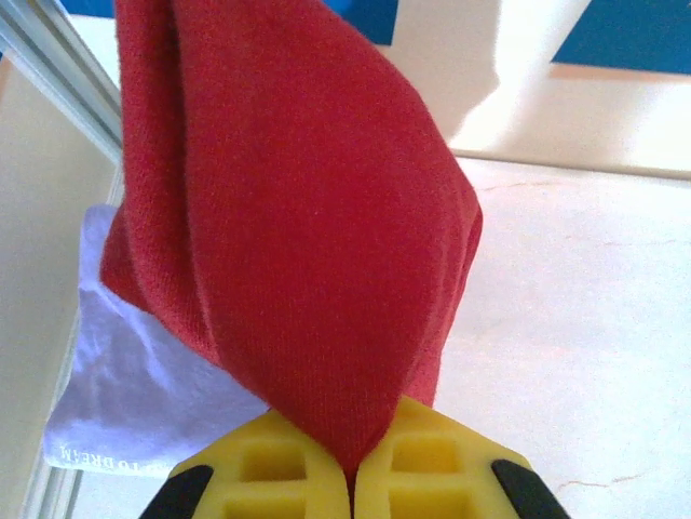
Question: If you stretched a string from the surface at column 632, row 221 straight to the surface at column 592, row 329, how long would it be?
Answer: Around 12.4 cm.

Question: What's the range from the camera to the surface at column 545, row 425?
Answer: Around 37.0 cm.

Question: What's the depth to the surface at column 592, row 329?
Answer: Around 39.5 cm.

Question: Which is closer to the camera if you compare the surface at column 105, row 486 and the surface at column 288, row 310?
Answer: The surface at column 288, row 310.

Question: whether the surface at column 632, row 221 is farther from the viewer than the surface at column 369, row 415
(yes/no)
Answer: Yes.

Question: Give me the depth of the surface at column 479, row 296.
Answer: Around 40.0 cm.

